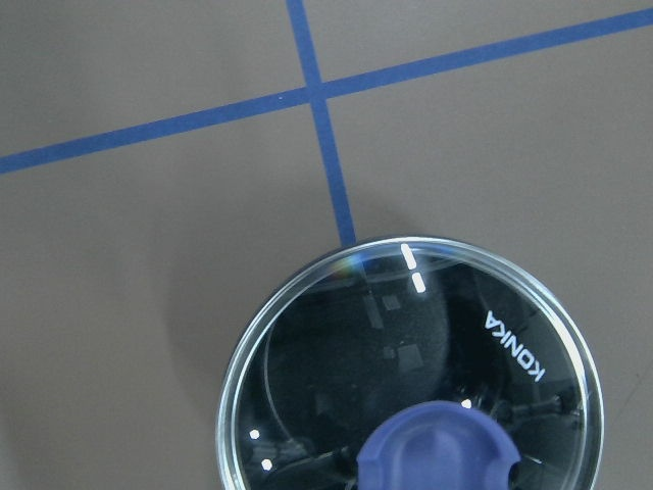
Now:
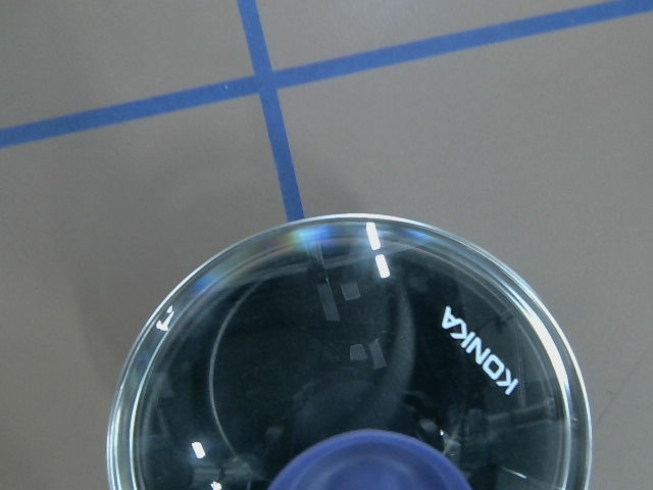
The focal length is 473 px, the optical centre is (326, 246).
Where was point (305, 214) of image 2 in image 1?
[351, 213]
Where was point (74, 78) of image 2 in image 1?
[143, 91]
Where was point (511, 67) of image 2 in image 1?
[542, 75]
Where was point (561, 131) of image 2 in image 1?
[589, 132]
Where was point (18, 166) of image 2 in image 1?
[93, 172]
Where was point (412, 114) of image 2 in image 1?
[450, 120]
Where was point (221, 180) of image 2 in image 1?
[276, 182]
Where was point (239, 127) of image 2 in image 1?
[291, 134]
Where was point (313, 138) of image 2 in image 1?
[359, 143]
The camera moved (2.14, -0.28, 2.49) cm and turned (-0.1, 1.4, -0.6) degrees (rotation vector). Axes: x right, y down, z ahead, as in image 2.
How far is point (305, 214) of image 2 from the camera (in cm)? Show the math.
Match in image 1: (351, 213)
Lens distortion: small
Corrected for the turn = (351, 213) rotated by (0.1, -1.4, 0.6) degrees = (340, 212)
Parallax in x = 340 - 305 = 35 px
Pixels from centre = 340 - 326 = 14 px
Depth = (focal length × move right - pixels from centre × move ahead) / parallax = (473 × 2.14 - 14 × 2.49) / 35 = (1012.22 - 34.86) / 35 = 977.36 / 35 = 27.9 cm
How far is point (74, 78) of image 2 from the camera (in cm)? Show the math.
Match in image 1: (143, 91)
Lens distortion: small
Corrected for the turn = (143, 91) rotated by (0.1, -1.4, 0.6) degrees = (131, 87)
Parallax in x = 131 - 74 = 57 px
Pixels from centre = 131 - 326 = -195 px
Depth = (focal length × move right - pixels from centre × move ahead) / parallax = (473 × 2.14 - (-195) × 2.49) / 57 = (1012.22 - (-485.55)) / 57 = 1497.77 / 57 = 26.3 cm
